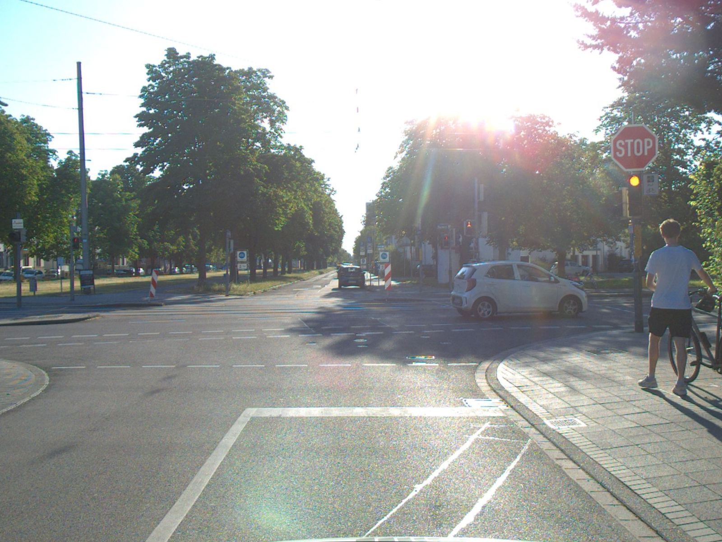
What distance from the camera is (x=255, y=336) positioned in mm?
15636

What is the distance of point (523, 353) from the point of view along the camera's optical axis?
12407 millimetres

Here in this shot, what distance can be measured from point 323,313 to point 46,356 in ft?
30.1

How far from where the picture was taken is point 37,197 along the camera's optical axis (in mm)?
71403

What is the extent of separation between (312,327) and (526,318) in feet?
18.5

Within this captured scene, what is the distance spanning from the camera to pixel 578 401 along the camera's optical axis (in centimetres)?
819

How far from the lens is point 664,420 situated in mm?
6886

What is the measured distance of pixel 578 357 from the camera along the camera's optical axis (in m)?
11.4

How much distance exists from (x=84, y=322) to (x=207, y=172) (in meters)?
25.7

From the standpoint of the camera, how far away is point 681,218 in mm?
8256

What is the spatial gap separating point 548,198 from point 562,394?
31.5 meters

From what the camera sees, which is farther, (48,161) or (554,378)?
(48,161)

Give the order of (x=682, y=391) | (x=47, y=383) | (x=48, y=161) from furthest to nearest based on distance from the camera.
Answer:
1. (x=48, y=161)
2. (x=47, y=383)
3. (x=682, y=391)

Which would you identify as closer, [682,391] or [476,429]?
[476,429]

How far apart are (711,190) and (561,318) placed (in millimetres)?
6744

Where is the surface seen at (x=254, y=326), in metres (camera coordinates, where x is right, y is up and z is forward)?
(-2.59, -1.29, 17.71)

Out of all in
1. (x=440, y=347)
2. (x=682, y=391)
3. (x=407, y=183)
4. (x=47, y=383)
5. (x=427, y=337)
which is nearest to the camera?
(x=682, y=391)

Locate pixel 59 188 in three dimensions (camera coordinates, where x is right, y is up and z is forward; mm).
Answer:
(-30923, 8112, 75340)

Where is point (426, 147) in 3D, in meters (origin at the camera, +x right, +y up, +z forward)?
(4.41, 7.94, 49.10)

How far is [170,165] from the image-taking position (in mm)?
40986

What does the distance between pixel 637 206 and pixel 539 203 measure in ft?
16.7

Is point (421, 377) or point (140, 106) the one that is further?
point (140, 106)

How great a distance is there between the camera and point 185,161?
136 ft
